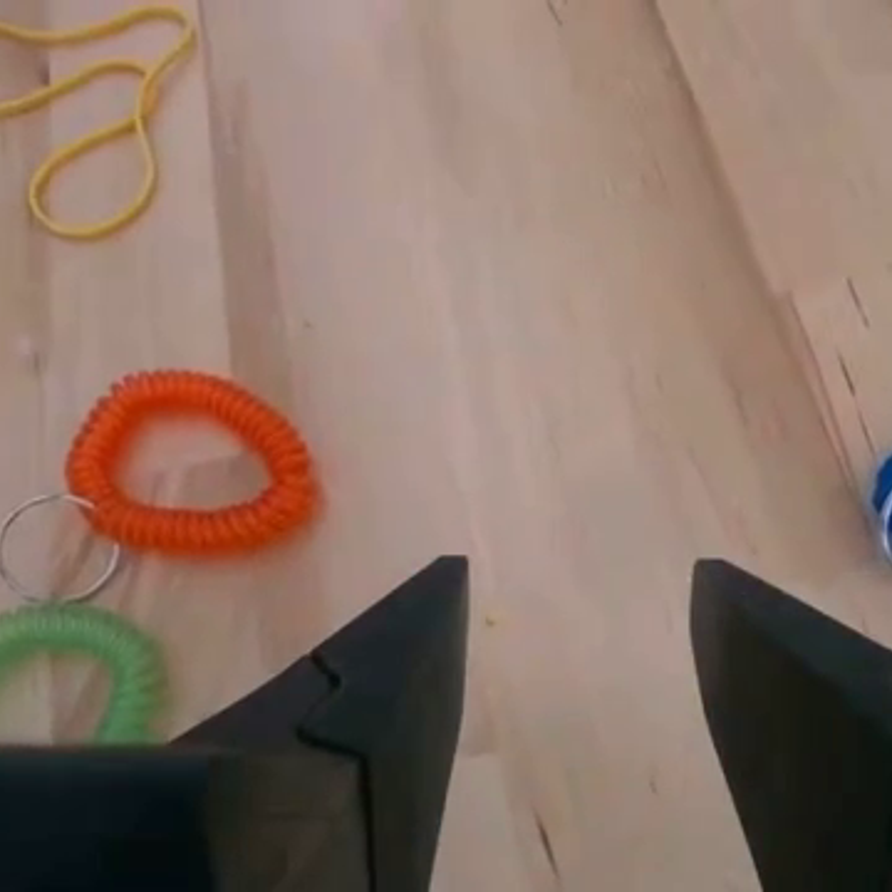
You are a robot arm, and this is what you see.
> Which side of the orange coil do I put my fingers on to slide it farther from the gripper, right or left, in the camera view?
right
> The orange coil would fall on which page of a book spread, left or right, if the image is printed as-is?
left
